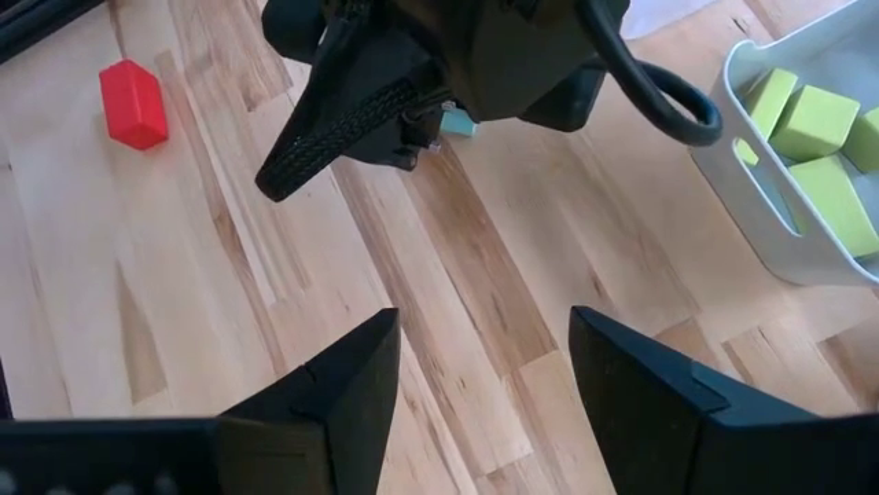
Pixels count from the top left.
Scanning the photo bottom row first and moving up, which gets encountered later, the yellow-green rectangular block seen at 822,179 or the red block seen at 129,84? The red block.
Is a rightward sweep from the image centre the one that risks meeting the red block seen at 129,84? No.
Is the red block seen at 129,84 neither right of the centre nor in the exact middle of the photo? Yes.
